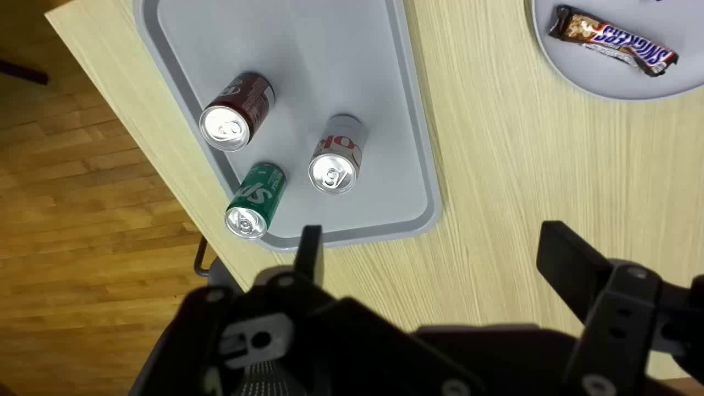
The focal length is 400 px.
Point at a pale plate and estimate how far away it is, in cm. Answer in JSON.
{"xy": [666, 21], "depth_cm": 41.7}
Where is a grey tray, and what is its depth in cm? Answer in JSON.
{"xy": [326, 45], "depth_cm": 47.1}
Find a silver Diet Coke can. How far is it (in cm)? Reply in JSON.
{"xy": [336, 161], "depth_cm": 43.8}
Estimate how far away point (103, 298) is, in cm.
203.9
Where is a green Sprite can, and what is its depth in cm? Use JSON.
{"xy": [250, 212], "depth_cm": 49.2}
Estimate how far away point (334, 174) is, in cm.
44.8
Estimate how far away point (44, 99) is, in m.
1.39
